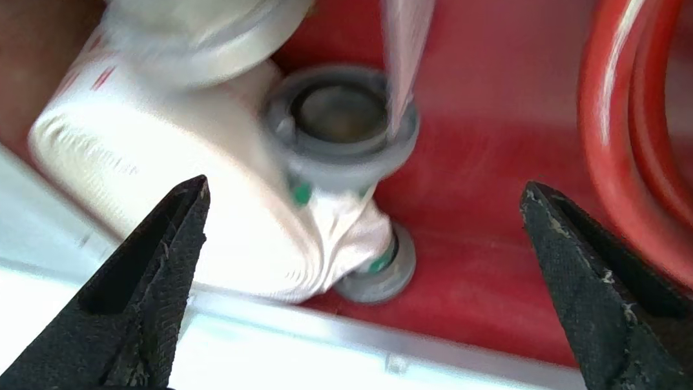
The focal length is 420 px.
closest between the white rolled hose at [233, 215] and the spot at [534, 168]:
The white rolled hose at [233, 215]
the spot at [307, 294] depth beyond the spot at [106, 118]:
19 cm
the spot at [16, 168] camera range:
28 cm
